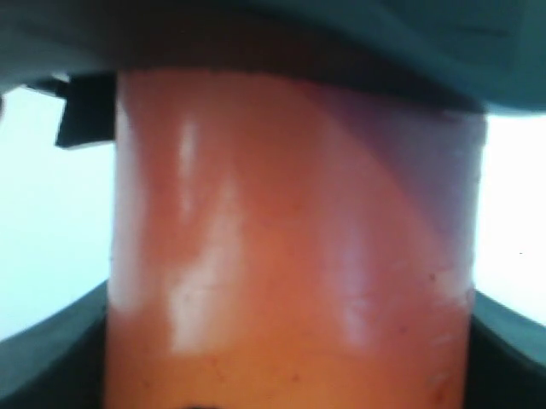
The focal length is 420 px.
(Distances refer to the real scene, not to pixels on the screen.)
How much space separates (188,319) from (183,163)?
2.3 cm

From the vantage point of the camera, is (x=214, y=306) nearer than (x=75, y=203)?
Yes

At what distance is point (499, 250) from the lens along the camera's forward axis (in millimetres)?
356

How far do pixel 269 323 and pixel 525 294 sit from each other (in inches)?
15.96

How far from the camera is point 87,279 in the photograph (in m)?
0.36

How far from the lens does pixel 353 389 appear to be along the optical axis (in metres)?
0.06

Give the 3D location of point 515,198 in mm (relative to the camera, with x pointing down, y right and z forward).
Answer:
(9, 170, 295)

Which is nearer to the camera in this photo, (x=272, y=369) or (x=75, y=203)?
(x=272, y=369)

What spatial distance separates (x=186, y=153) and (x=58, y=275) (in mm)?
348

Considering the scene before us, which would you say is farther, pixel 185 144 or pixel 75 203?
pixel 75 203

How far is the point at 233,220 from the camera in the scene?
0.198 ft

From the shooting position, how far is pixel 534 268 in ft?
1.13

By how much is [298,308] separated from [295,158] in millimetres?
21

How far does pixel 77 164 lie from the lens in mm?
385

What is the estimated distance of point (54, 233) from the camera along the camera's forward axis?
363 mm

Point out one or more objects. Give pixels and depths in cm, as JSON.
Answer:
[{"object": "bottle", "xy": [290, 256], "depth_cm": 6.0}]

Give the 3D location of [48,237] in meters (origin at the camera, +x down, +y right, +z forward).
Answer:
(0.044, -0.191, 0.361)

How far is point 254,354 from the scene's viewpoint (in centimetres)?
6.1
